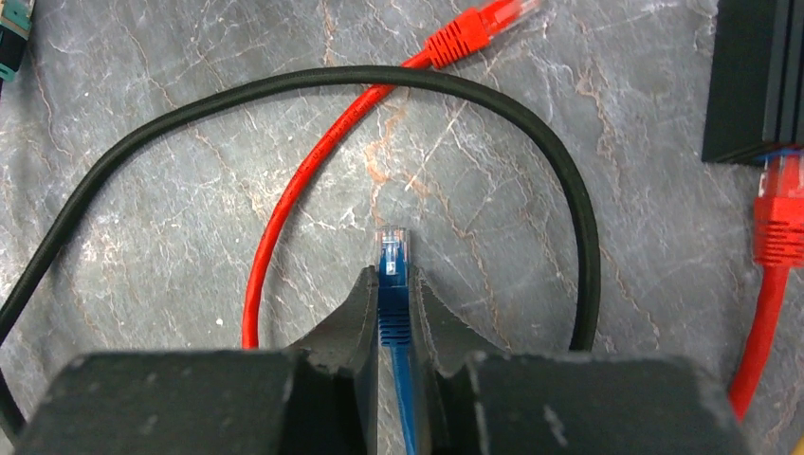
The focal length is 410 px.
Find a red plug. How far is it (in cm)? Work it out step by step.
Position in the image: (779, 201)
Edges: (759, 382), (789, 155)
Apparent span = sqrt((789 - 759)^2 + (382 - 155)^2) = 229 px
True span: about 7.2 cm
Depth = focal length * true span / apparent span = 410 * 7.2 / 229 = 12.9 cm
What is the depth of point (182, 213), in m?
0.17
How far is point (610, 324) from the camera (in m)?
0.14
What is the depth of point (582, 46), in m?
0.15
